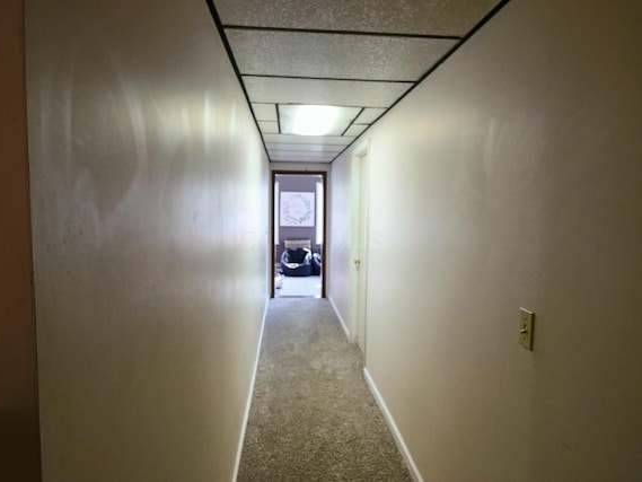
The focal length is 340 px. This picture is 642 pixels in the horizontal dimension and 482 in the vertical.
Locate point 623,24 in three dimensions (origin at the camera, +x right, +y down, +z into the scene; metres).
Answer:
(0.67, -0.48, 0.77)

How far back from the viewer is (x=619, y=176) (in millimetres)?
775

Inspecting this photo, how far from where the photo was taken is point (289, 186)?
8.63m

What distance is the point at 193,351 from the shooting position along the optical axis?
1043mm

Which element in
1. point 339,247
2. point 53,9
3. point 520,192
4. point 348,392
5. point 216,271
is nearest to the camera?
point 53,9

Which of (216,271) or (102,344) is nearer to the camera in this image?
(102,344)

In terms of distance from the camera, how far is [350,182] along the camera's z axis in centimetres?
388

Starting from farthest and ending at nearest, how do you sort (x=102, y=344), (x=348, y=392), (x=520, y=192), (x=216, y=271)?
(x=348, y=392)
(x=216, y=271)
(x=520, y=192)
(x=102, y=344)

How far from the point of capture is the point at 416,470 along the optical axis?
6.18ft

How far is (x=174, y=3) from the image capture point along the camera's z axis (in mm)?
851

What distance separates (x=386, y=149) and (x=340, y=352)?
2130 millimetres

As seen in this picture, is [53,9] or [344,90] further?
[344,90]

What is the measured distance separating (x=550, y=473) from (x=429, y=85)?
64.9 inches

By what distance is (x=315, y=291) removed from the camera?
646 centimetres

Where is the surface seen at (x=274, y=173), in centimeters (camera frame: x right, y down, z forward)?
(-75, -109, 542)

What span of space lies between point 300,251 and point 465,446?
7113 millimetres

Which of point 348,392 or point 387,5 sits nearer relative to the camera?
point 387,5

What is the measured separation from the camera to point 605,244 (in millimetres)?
812

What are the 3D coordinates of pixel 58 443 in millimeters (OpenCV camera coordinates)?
(-339, 260, 425)

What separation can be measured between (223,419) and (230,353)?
297 mm

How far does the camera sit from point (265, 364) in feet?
10.5

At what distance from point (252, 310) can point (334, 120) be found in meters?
1.71

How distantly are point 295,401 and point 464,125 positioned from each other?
2.24m
